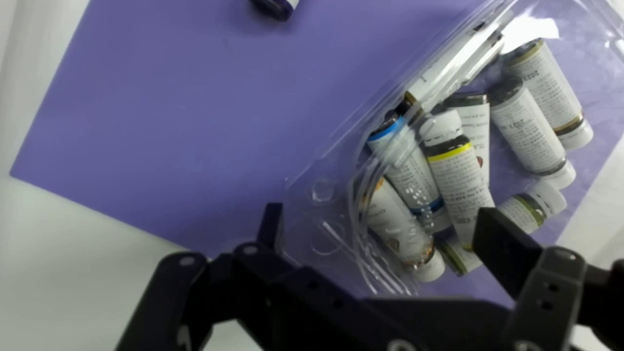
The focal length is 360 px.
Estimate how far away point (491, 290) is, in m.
0.251
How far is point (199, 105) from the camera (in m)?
0.189
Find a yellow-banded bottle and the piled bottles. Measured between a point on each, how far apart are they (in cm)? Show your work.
Yellow-banded bottle: pixel (458, 180), depth ≈ 18.8 cm
Piled bottles: pixel (526, 128), depth ≈ 20.8 cm
Offset across the image ≈ 5.6 cm
Depth offset = 20.8 − 18.8 = 2.0 cm
Total distance = √(offset across the image² + depth offset²) = √(5.6² + 2.0²) = 5.9 cm
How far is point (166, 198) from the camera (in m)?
0.196
